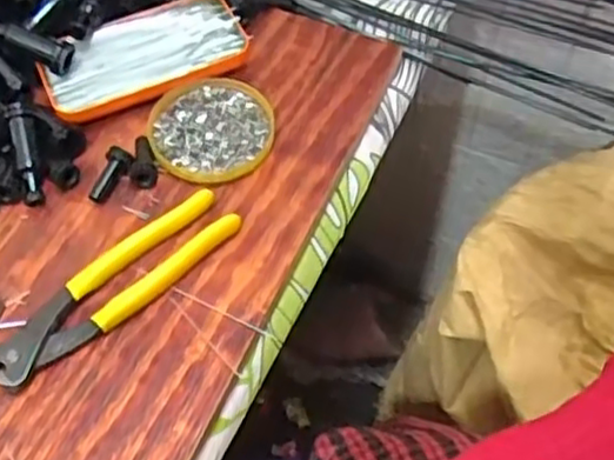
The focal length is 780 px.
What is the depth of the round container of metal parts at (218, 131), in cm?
52.7
